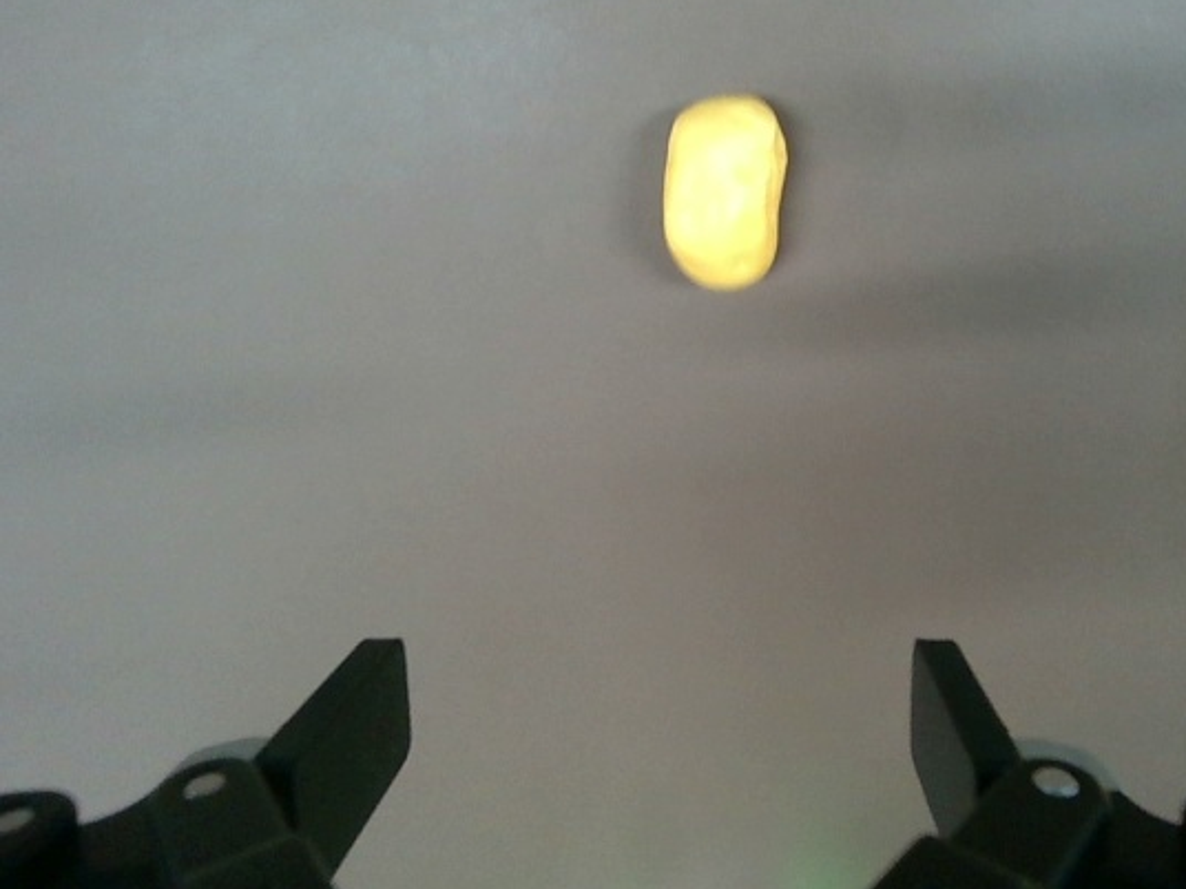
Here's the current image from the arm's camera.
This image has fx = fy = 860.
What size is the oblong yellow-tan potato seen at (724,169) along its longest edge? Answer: 9.2 centimetres.
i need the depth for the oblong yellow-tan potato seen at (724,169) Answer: 39.3 centimetres.
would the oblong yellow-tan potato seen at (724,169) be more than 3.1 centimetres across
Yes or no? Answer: Yes.
